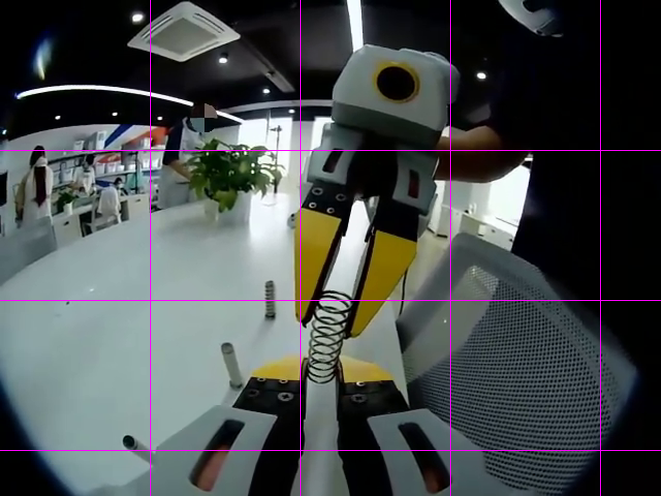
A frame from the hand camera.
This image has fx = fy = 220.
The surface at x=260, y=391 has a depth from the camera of 7.3 centimetres.
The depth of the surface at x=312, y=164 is 11.5 centimetres.
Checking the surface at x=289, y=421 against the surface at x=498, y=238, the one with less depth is the surface at x=289, y=421.
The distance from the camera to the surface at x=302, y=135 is 462.0 centimetres.
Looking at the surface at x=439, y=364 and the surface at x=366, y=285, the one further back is the surface at x=439, y=364.
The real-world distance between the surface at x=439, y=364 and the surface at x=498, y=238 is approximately 358.8 centimetres.
